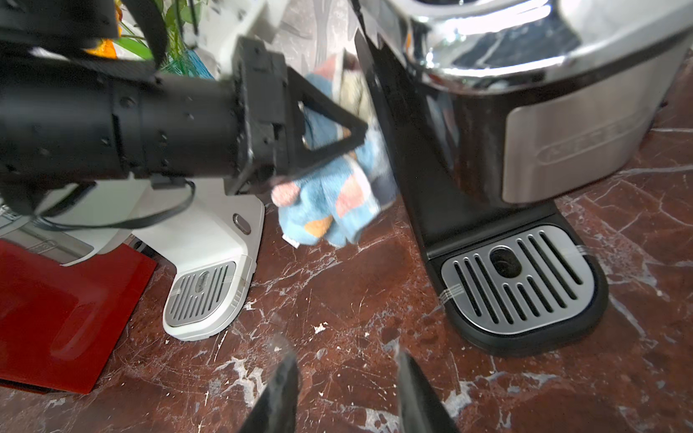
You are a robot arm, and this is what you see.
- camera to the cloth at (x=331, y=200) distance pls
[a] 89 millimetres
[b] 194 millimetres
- b
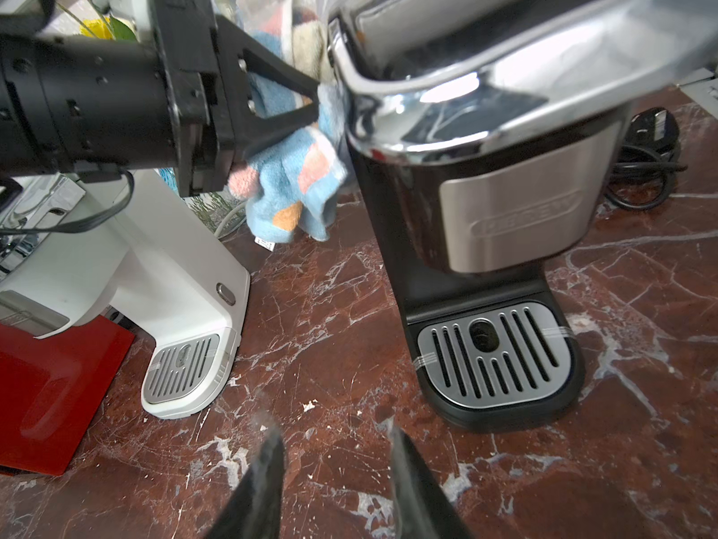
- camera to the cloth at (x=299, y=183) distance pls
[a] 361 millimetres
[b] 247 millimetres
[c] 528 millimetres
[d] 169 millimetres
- d
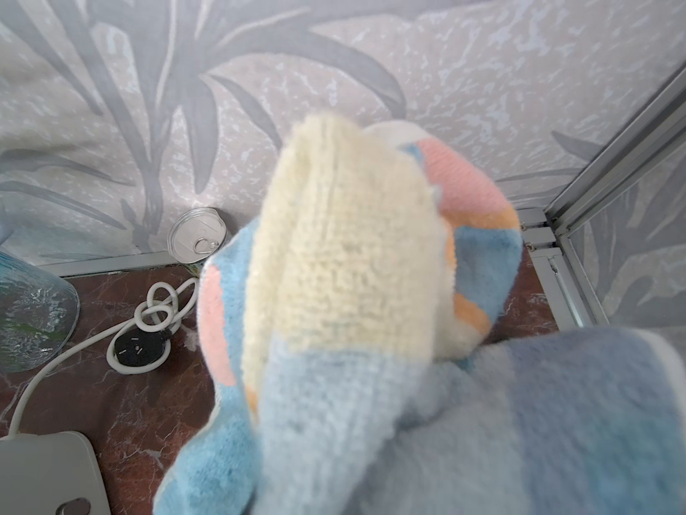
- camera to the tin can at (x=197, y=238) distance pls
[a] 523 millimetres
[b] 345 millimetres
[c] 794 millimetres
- b
